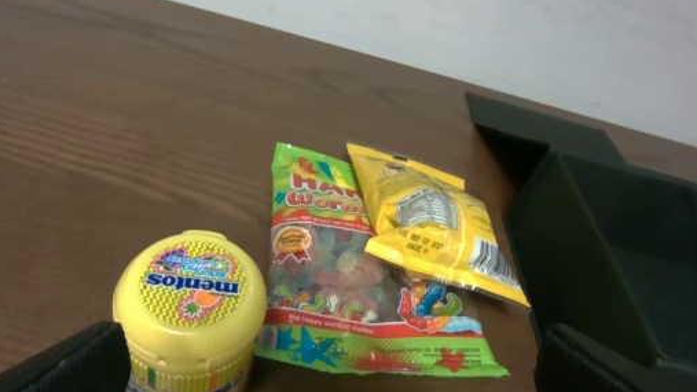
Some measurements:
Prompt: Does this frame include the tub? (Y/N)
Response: Y

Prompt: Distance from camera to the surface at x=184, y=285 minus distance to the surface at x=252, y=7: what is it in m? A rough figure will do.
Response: -0.41 m

